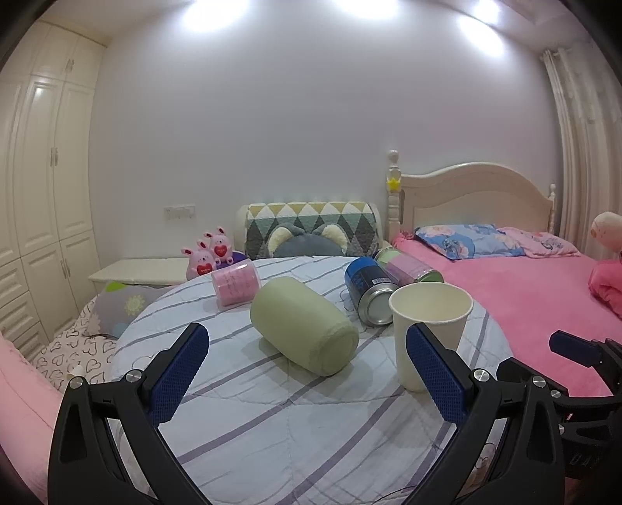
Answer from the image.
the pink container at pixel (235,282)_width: 7 centimetres.
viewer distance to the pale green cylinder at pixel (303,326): 21 centimetres.
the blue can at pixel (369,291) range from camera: 28 centimetres.
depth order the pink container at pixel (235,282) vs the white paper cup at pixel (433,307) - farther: The pink container.
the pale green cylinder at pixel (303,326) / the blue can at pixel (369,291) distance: 11 centimetres.
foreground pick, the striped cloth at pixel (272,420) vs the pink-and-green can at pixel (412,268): The striped cloth.
